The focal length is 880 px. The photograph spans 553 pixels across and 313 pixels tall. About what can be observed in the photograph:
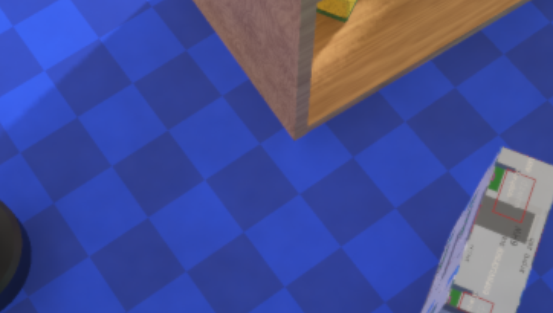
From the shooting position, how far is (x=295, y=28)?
21.18 inches

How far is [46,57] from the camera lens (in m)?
0.71

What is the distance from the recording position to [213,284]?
63.9cm

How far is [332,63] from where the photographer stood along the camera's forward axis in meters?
0.70

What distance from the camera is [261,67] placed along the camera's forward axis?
0.66 m

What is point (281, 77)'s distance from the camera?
0.62 meters
